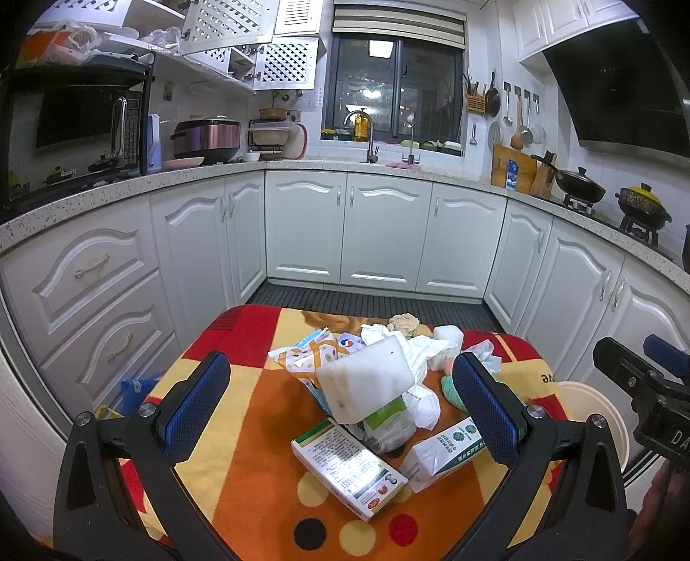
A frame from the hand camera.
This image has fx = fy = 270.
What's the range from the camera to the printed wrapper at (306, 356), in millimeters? 238
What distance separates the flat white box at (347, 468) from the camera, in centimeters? 18.7
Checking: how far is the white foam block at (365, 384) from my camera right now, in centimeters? 21.2
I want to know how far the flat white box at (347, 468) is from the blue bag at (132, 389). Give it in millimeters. 571
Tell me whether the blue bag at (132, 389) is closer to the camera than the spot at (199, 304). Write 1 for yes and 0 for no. 1
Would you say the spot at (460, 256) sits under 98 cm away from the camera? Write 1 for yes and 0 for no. 0
